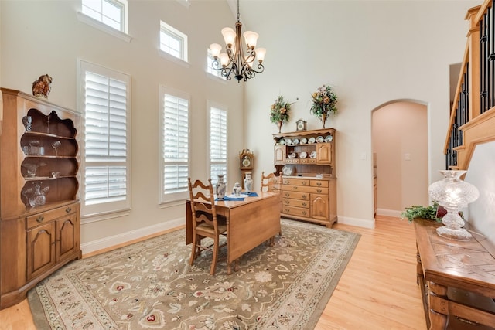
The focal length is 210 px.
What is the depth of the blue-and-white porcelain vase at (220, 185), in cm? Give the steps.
Edge pixels: (221, 174), (220, 199)
Physical size ≈ 32.1 cm
Apparent size = sqrt((221 - 220)^2 + (199 - 174)^2) = 25 px
Depth = focal length * physical size / apparent size = 210 * 32.1 / 25 = 269.6 cm
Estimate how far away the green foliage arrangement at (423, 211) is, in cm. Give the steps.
Edge pixels: (401, 216), (437, 211)
Physical size ≈ 34.3 cm
Apparent size = sqrt((437 - 401)^2 + (216 - 211)^2) = 36 px
Depth = focal length * physical size / apparent size = 210 * 34.3 / 36 = 200.1 cm
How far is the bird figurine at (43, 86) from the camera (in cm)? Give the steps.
Edge pixels: (45, 74), (45, 98)
Physical size ≈ 26.5 cm
Apparent size = 98 - 74 = 24 px
Depth = focal length * physical size / apparent size = 210 * 26.5 / 24 = 231.9 cm
